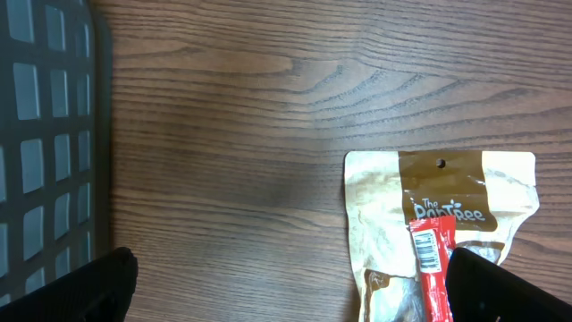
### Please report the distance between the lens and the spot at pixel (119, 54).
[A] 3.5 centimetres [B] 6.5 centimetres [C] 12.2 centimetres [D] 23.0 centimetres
[D] 23.0 centimetres

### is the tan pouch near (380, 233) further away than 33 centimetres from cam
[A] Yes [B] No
[B] No

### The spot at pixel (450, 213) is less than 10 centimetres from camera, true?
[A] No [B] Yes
[A] No

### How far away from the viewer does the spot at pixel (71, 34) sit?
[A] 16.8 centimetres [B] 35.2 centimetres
[A] 16.8 centimetres

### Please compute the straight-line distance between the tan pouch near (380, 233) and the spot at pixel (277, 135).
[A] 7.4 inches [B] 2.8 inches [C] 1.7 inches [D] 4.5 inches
[D] 4.5 inches

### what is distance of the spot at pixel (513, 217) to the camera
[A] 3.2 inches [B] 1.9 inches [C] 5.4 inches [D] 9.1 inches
[D] 9.1 inches

